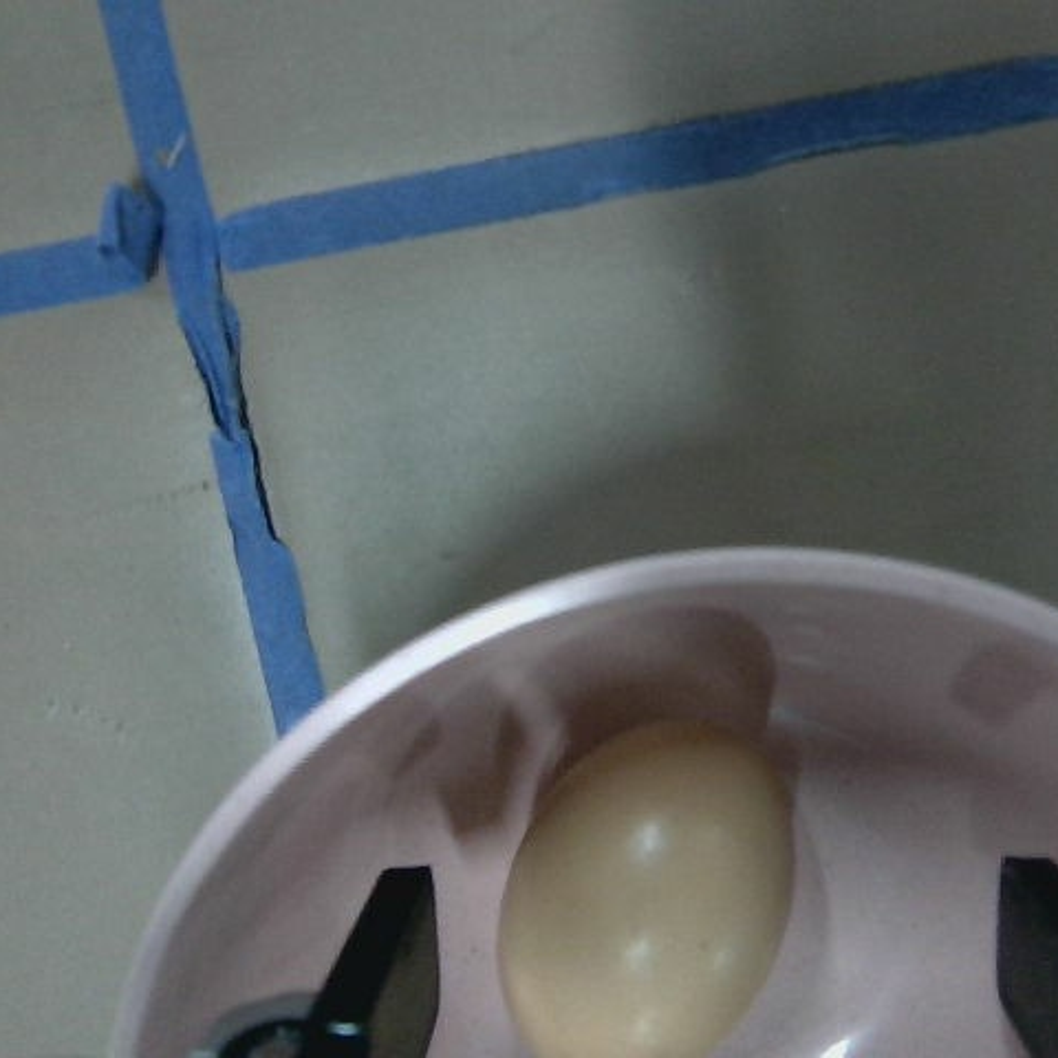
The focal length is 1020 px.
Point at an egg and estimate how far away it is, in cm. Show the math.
Position in the image: (649, 898)
Edge pixels: (505, 889), (790, 889)
Span in pixels = 790 - 505 = 285 px
Actual span: about 4.2 cm
Depth = focal length * actual span / span in pixels = 1020 * 4.2 / 285 = 15.0 cm
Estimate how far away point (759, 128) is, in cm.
16.4
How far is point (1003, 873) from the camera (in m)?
0.147
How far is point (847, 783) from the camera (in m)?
0.175
